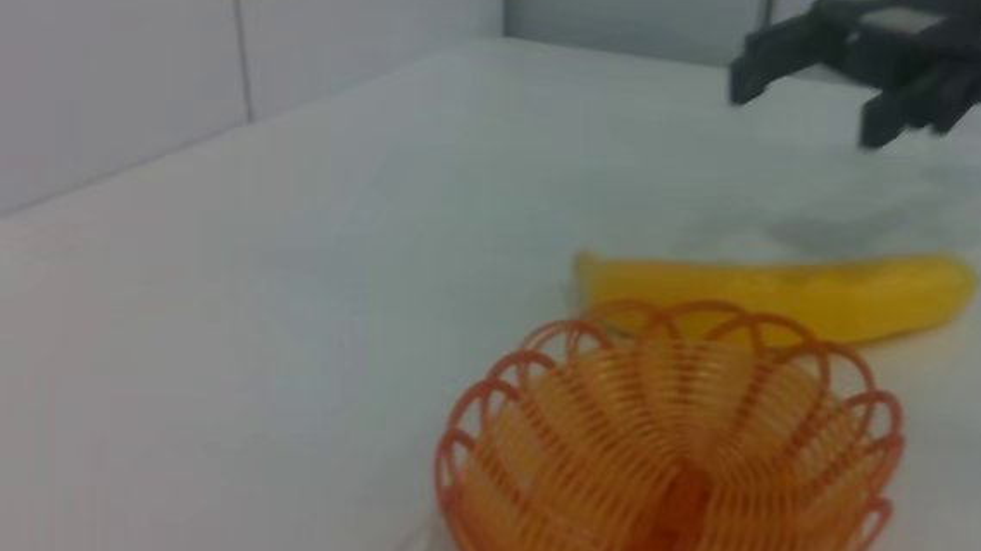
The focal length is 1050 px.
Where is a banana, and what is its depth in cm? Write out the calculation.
Pixel: (776, 297)
Endpoints: (578, 296), (969, 300)
Apparent size = sqrt((969 - 578)^2 + (300 - 296)^2) = 391 px
Real size ≈ 17.8 cm
Distance from the camera = focal length * real size / apparent size = 1050 * 17.8 / 391 = 47.8 cm
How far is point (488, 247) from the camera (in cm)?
55.0
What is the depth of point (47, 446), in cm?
37.7
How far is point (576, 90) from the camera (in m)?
0.834
